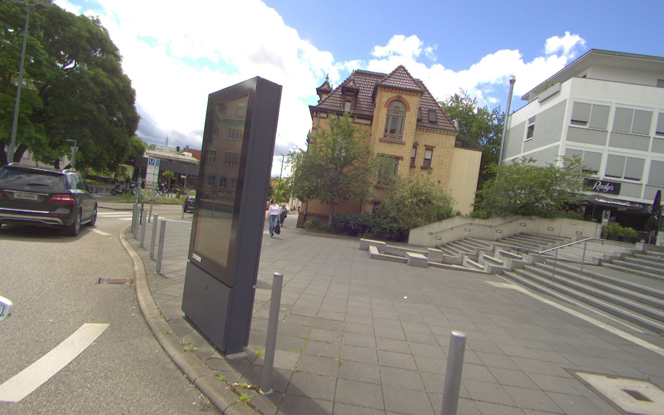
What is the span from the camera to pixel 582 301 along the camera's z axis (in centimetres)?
819

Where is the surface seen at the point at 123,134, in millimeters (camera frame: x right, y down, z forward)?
(-23573, -8943, 38393)

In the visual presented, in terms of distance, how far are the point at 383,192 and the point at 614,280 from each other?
1688 cm

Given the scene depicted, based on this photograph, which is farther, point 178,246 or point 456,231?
point 456,231

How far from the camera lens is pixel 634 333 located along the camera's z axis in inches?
233

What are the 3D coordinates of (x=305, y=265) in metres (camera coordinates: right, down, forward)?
(-0.74, 1.25, 9.14)

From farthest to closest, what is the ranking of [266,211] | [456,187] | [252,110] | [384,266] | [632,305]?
[456,187], [384,266], [632,305], [266,211], [252,110]

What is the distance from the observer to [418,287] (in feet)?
25.9

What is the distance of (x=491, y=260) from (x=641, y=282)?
564 cm

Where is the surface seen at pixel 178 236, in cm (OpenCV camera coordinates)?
(-536, 67, 1184)

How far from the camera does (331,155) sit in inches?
896

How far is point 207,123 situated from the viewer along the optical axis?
13.0 ft

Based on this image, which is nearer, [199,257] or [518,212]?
[199,257]

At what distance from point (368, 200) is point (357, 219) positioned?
2.27 meters

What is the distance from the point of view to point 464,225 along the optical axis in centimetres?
2072

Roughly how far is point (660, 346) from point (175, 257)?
9.27 meters

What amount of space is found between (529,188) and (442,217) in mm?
5302

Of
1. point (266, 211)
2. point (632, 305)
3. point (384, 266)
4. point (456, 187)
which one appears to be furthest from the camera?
point (456, 187)

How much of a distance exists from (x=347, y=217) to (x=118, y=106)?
90.7 ft

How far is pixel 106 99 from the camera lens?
32228mm

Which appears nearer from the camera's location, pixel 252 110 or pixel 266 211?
pixel 252 110

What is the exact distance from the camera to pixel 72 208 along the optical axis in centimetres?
883

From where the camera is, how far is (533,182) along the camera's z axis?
19.6 metres
